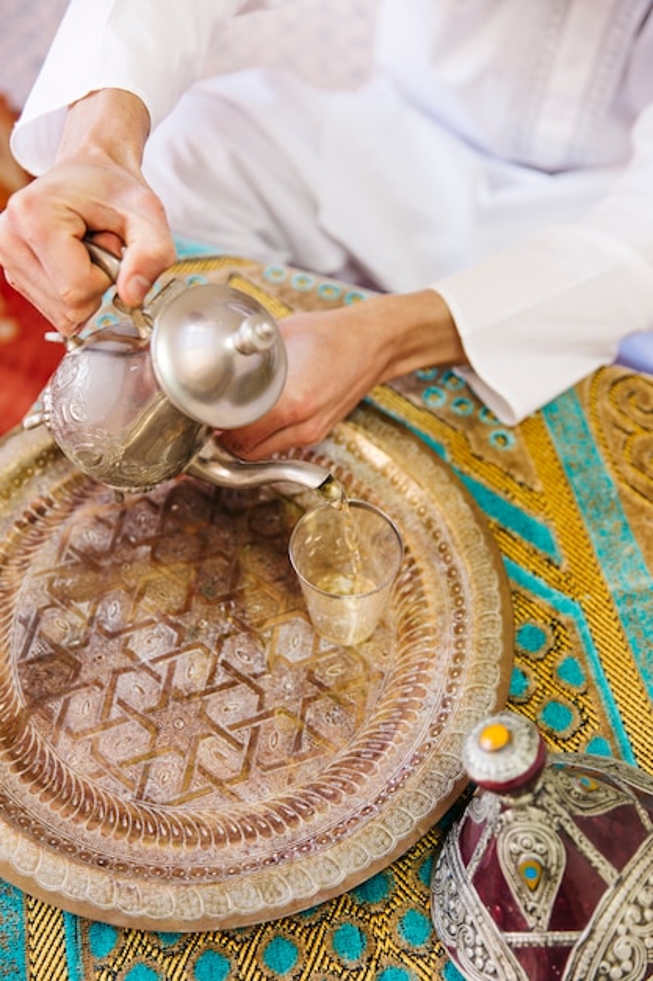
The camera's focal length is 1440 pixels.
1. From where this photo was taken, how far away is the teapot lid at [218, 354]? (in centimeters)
Roughly 64.3cm
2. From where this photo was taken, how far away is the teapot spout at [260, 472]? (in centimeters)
Roughly 75.4cm
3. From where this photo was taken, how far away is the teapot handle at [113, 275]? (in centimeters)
Roughly 72.2cm
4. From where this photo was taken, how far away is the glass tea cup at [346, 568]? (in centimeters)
Roughly 82.4cm
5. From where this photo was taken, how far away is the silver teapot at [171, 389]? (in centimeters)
Roughly 64.8cm
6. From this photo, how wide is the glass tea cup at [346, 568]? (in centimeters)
Roughly 5.9cm
